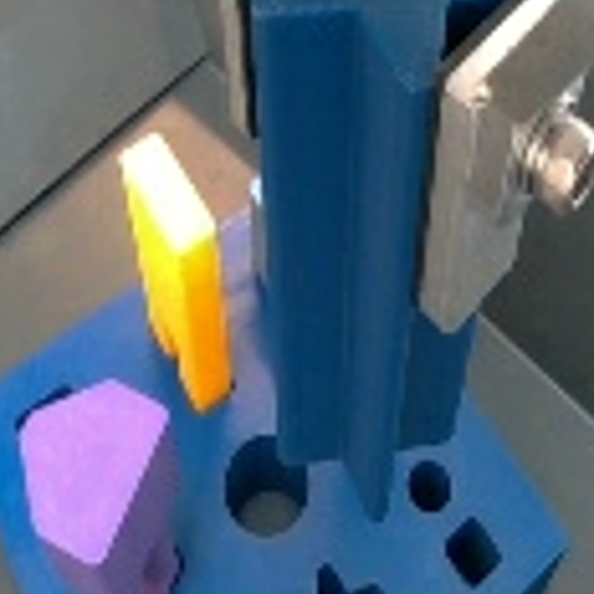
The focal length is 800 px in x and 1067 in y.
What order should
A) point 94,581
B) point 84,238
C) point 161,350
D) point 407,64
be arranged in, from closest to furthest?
point 407,64 → point 94,581 → point 161,350 → point 84,238

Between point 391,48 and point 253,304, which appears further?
point 253,304

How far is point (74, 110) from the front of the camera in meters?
0.567

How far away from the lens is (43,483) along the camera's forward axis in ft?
0.965

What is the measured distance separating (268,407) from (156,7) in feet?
0.925

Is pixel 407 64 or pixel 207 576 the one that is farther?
pixel 207 576

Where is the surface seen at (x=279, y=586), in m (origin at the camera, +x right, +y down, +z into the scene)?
(-0.008, 0.104, 0.380)

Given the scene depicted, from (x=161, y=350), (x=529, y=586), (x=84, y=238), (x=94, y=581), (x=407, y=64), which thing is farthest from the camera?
(x=84, y=238)

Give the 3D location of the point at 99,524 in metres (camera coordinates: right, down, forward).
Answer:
(-0.070, 0.062, 0.288)

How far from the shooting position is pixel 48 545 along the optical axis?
0.948ft

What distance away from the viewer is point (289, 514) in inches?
17.62

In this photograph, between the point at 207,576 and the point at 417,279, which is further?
the point at 207,576

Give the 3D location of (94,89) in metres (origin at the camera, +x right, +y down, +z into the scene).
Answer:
(-0.142, -0.110, 0.574)

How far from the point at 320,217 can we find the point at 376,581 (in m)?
0.273

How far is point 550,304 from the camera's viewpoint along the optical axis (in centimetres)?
46.8

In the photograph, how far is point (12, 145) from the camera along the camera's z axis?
1.787 ft

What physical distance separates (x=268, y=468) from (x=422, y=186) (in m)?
0.333

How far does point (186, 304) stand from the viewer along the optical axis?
1.196ft

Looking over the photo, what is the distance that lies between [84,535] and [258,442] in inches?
5.74

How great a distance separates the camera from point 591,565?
0.435 metres

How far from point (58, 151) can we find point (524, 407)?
13.28 inches

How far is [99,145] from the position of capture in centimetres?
57.7
